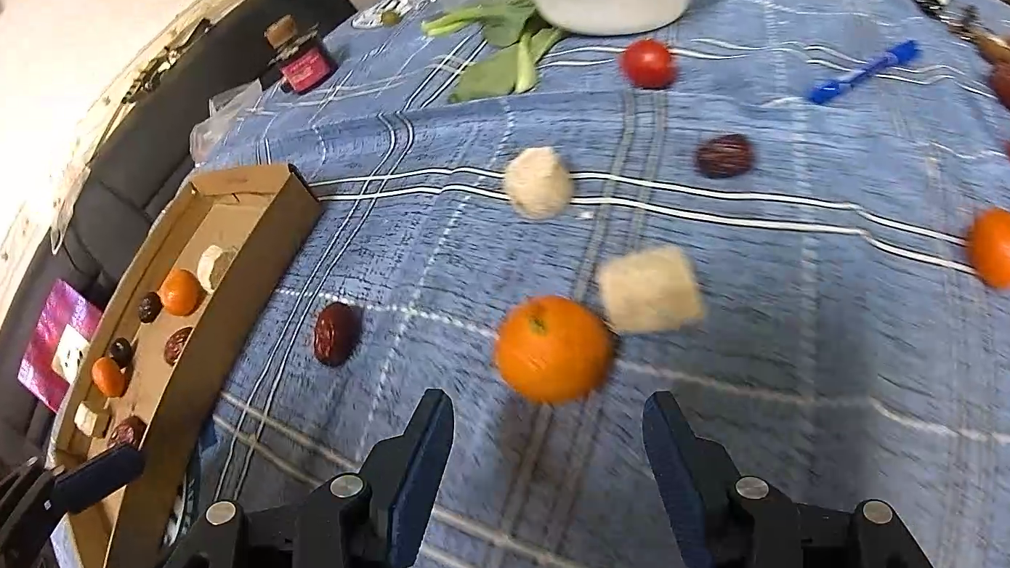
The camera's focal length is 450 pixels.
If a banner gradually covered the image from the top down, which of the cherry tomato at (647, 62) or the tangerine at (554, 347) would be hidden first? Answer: the cherry tomato
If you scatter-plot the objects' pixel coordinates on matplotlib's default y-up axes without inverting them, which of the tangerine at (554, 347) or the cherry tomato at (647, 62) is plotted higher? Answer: the tangerine
